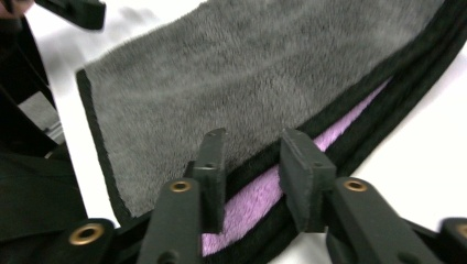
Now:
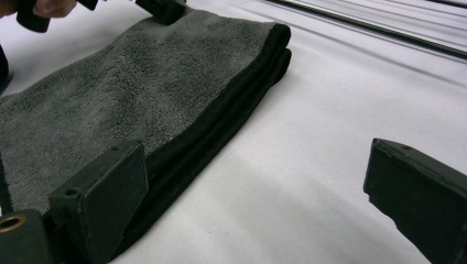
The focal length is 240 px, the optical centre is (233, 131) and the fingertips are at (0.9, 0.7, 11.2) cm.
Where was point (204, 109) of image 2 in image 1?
[337, 95]
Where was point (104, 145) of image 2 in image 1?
[209, 128]
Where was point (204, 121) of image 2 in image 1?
[335, 110]
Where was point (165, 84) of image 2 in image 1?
[284, 57]
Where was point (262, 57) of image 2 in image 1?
[430, 35]
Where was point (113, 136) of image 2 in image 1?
[219, 120]
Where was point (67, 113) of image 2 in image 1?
[160, 85]
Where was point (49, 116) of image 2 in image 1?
[141, 85]
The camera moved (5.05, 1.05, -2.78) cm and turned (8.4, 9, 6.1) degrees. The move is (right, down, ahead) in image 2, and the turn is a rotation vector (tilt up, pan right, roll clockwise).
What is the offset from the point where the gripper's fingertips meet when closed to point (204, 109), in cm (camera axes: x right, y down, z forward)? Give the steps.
Match in image 1: (337, 95)
Lens distortion: small
Without the rotation = (337, 95) rotated by (-8.4, -9, -6.1) degrees = (291, 123)
Parallax in x = 291 - 204 = 87 px
Pixels from centre = 291 - 233 = 58 px
Depth = (focal length * move right - pixels from centre * move ahead) / parallax = (240 * 5.05 - 58 * (-2.78)) / 87 = (1212 - (-161.24)) / 87 = 1373.24 / 87 = 15.8 cm
Right of the camera = (x - centre x) * depth / focal length = (204 - 233) * 15.8 / 240 = -1.9 cm
Down from the camera = (y - centre y) * depth / focal length = (109 - 131) * 15.8 / 240 = -1.4 cm
From the fingertips = (right, down, depth) - fingertips = (-1.9, -1.4, 15.8) - (0.9, 0.7, 11.2) = (-2.8, -2.1, 4.6) cm
If I closed now, would that point be between the fingertips? no
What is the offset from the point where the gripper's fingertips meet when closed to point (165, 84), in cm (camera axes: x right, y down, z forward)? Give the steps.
Match in image 1: (284, 57)
Lens distortion: small
Without the rotation = (284, 57) rotated by (-8.4, -9, -6.1) degrees = (239, 92)
Parallax in x = 239 - 165 = 74 px
Pixels from centre = 239 - 233 = 6 px
Depth = (focal length * move right - pixels from centre * move ahead) / parallax = (240 * 5.05 - 6 * (-2.78)) / 74 = (1212 - (-16.68)) / 74 = 1228.68 / 74 = 16.6 cm
Right of the camera = (x - centre x) * depth / focal length = (165 - 233) * 16.6 / 240 = -4.7 cm
Down from the camera = (y - centre y) * depth / focal length = (84 - 131) * 16.6 / 240 = -3.3 cm
From the fingertips = (right, down, depth) - fingertips = (-4.7, -3.3, 16.6) - (0.9, 0.7, 11.2) = (-5.6, -4.0, 5.4) cm
If I closed now, would that point be between the fingertips? no
